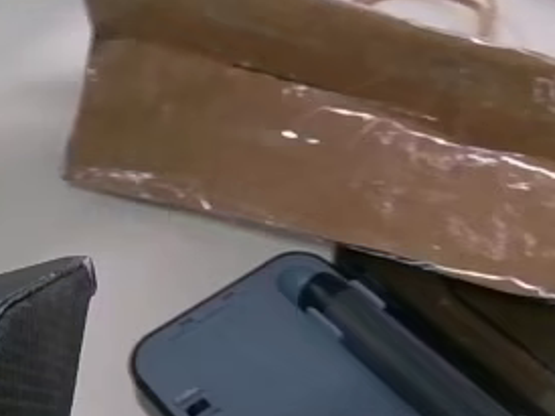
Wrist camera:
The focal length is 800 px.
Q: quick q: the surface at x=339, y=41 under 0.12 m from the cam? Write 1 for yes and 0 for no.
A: 0
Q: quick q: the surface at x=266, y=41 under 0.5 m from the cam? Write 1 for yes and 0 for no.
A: 1
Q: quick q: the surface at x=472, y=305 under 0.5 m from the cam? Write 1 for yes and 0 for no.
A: 1
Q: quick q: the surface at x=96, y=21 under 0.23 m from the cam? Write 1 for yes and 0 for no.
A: 0
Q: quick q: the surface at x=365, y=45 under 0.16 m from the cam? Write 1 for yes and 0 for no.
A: 0
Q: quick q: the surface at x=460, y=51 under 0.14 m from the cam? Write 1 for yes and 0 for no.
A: 0
